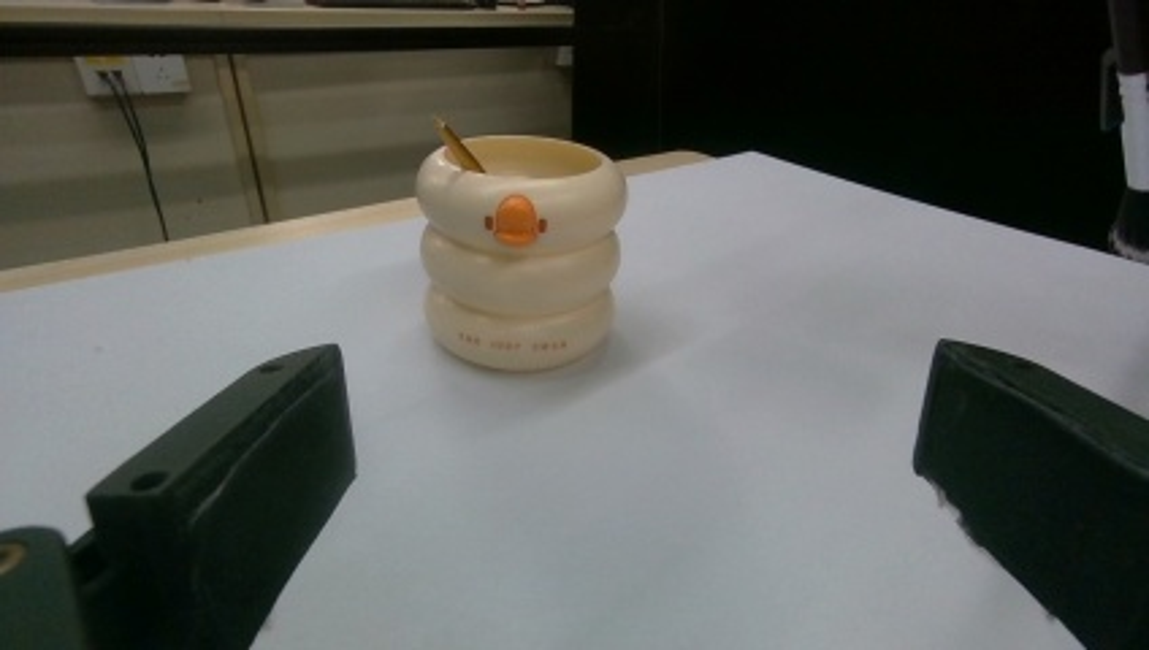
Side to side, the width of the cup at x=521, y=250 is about 3.9 in.
